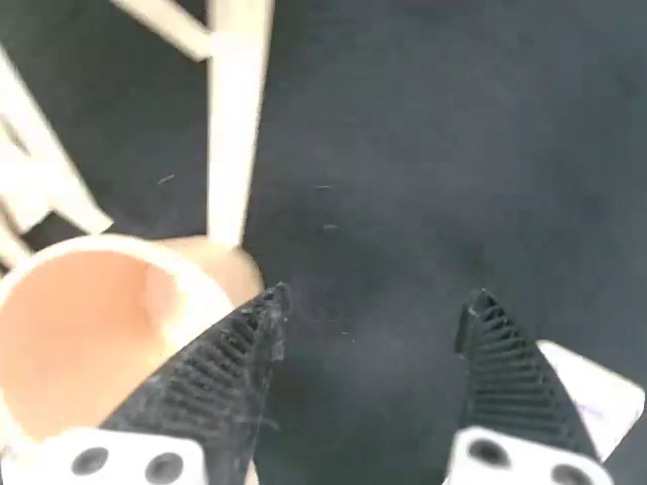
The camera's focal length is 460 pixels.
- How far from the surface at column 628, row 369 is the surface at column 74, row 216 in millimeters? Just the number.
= 286
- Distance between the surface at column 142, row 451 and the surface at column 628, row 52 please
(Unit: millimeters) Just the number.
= 247
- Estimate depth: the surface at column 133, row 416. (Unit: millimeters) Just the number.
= 85
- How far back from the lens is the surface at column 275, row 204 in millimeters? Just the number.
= 204
